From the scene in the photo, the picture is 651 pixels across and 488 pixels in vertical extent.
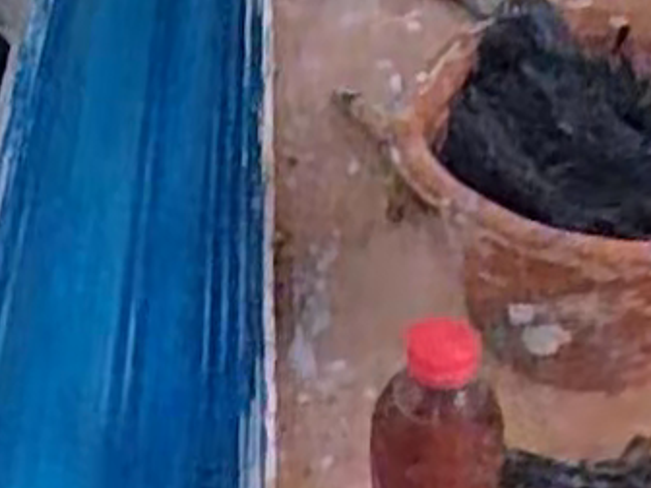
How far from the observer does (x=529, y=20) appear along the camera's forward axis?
36.61 inches

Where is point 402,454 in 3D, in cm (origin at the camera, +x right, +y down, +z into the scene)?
(3.4, 9.5, 64.9)

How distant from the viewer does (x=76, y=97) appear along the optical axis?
1.174 metres

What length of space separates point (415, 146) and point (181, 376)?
0.200 meters

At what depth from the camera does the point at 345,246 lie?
1033mm

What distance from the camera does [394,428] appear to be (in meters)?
0.649

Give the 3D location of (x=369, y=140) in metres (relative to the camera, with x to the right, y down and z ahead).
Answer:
(0.034, -0.082, 1.144)

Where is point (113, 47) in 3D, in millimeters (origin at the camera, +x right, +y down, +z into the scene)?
(-184, -170, 1236)

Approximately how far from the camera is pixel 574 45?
3.019 feet

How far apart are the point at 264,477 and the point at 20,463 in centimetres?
14.5

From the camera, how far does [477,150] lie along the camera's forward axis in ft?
2.819

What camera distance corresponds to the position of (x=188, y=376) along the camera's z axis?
0.875 metres

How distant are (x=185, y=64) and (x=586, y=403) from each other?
0.474 m

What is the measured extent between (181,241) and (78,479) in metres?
0.215

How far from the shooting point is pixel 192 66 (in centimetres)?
120.6

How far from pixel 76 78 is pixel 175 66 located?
0.084 metres

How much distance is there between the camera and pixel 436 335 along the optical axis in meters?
0.624
